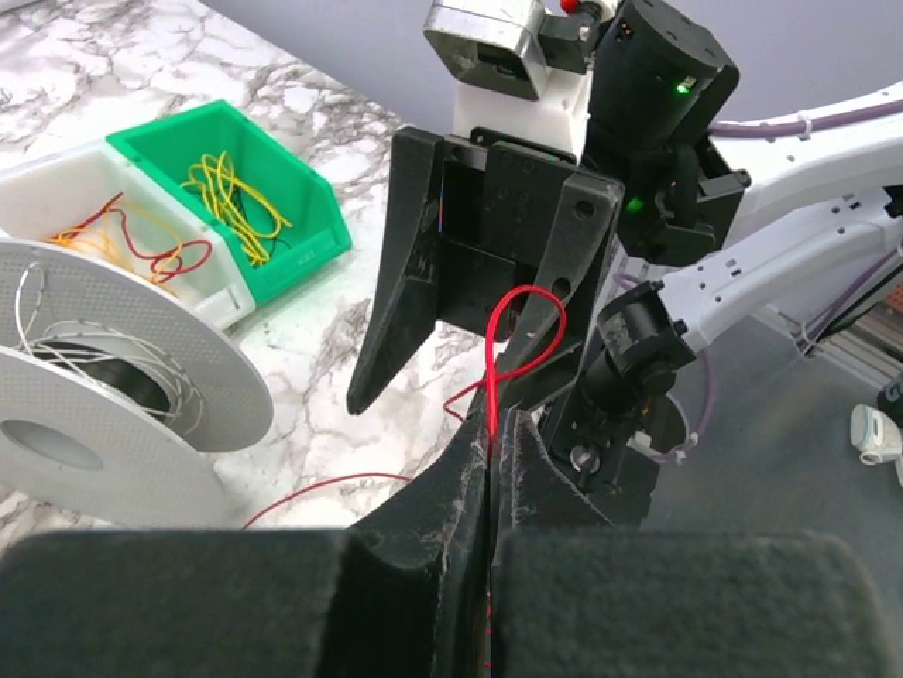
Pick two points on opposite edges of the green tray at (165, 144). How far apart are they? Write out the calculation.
True span ~ 18.7 cm
Edge pixels: (175, 115), (316, 269)
Apparent span = sqrt((316 - 175)**2 + (269 - 115)**2) = 209 px
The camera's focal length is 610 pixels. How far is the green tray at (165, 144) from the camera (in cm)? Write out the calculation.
Distance = focal length * true span / apparent span = 610 * 18.7 / 209 = 54.6 cm
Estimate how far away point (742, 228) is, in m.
0.399
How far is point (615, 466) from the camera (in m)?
0.603
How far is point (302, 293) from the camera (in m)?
0.591
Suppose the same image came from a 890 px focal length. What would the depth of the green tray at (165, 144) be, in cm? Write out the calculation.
Distance = focal length * true span / apparent span = 890 * 18.7 / 209 = 79.6 cm
